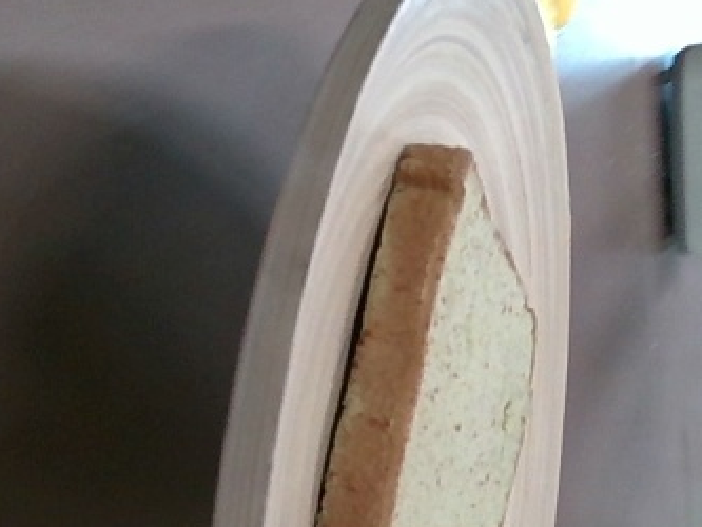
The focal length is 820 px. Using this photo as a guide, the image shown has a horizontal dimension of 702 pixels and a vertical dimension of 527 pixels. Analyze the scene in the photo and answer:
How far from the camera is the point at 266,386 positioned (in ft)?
0.439

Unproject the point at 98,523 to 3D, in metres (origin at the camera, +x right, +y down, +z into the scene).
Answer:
(-0.077, 0.079, 0.237)

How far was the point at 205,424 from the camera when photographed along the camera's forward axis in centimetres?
28.3

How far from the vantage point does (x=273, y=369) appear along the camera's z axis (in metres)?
0.135

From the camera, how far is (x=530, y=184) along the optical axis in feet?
1.004

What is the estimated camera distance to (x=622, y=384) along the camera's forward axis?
2.735 ft

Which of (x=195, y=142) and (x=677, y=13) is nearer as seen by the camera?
(x=195, y=142)

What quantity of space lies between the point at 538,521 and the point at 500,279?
5.95 inches

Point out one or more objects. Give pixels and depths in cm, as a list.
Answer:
- bread [439, 378]: 20.1 cm

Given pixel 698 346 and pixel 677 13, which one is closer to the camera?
pixel 677 13

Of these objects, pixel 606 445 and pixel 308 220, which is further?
pixel 606 445

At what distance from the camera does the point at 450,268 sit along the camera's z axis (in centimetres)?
19.9

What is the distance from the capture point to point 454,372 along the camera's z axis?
21.0cm

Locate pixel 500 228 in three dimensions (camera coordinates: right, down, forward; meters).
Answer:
(0.051, -0.011, 0.288)

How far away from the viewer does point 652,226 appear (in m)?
0.952

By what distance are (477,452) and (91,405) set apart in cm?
11.5

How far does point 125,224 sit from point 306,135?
11.9cm

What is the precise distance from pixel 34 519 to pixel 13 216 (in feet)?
0.278
